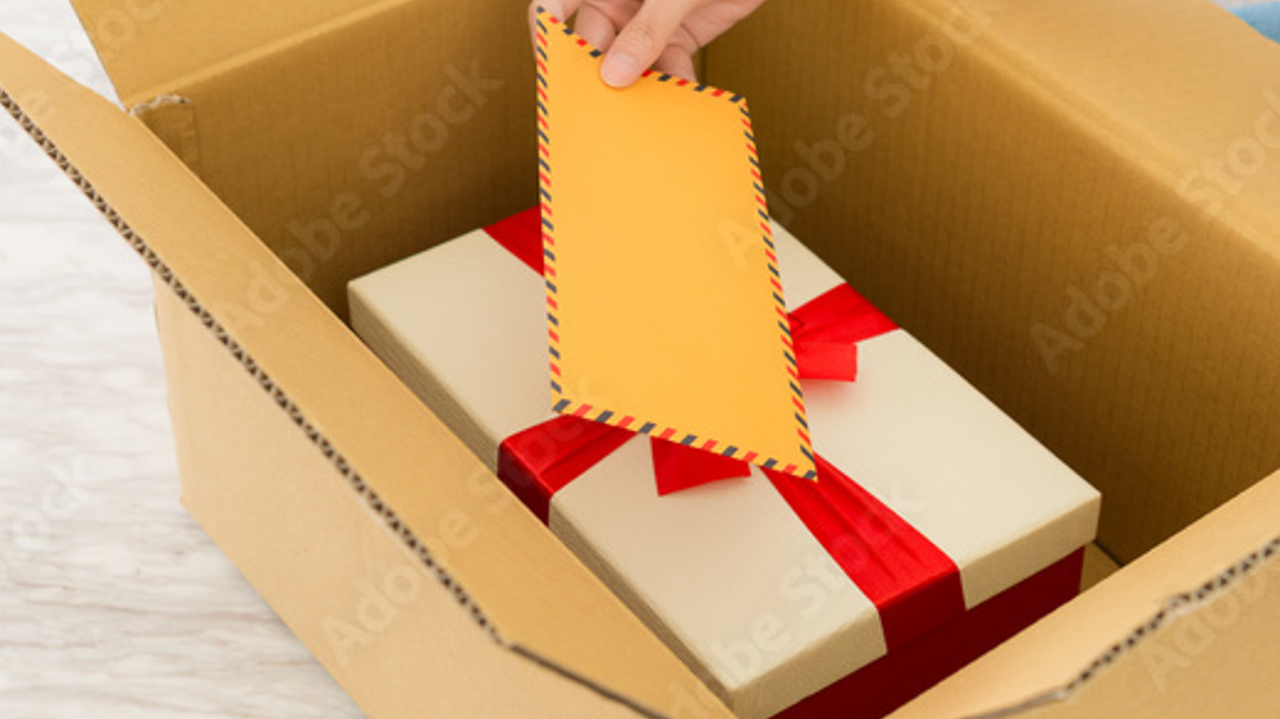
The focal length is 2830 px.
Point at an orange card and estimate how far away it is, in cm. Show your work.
Pixel: (660, 262)
Edge pixels: (537, 11), (734, 459)
Span in pixels = √((734 - 537)² + (459 - 11)²) = 489 px
True span ≈ 19.0 cm
Depth = focal length × true span / span in pixels = 2830 × 19.0 / 489 = 110.0 cm
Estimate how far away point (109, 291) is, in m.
1.31
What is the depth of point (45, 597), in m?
1.17
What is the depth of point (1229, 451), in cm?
114.9
